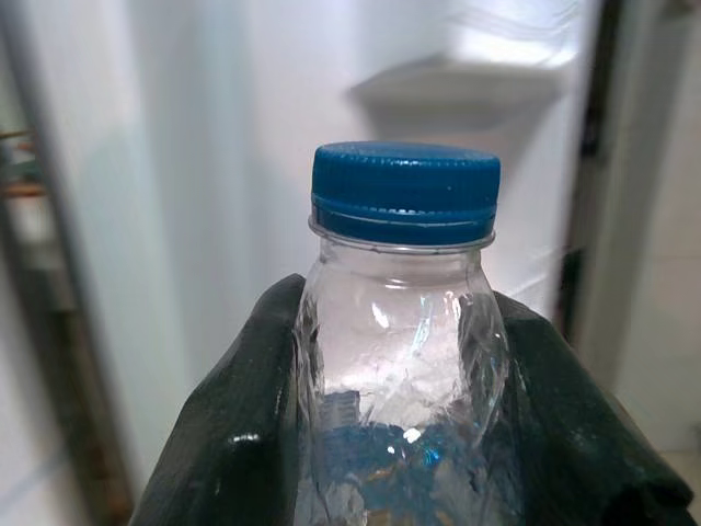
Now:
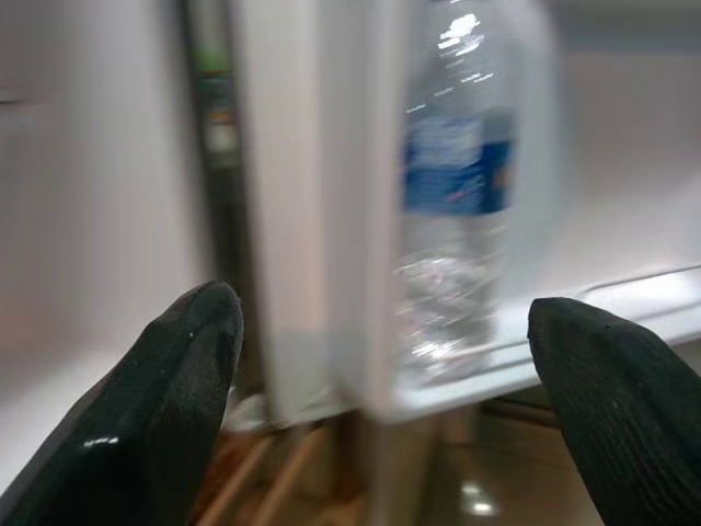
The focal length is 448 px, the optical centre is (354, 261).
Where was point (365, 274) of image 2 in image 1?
hidden
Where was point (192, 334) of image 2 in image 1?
on the gripper
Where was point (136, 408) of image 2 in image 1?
on the gripper
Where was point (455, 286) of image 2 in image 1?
hidden
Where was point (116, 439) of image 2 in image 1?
on the gripper
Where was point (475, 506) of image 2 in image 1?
out of view
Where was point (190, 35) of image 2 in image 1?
out of view
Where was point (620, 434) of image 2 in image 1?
on the gripper
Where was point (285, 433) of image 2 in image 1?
out of view
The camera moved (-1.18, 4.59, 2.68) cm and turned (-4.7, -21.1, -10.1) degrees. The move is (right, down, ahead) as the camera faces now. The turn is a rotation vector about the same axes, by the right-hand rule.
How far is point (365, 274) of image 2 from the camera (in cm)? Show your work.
Match in image 1: hidden, so can't triangulate
Depth by eye ~ 21.7 cm
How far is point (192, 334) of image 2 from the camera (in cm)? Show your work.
Match in image 1: it moves with the camera, so can't triangulate
Depth by eye ~ 7.3 cm
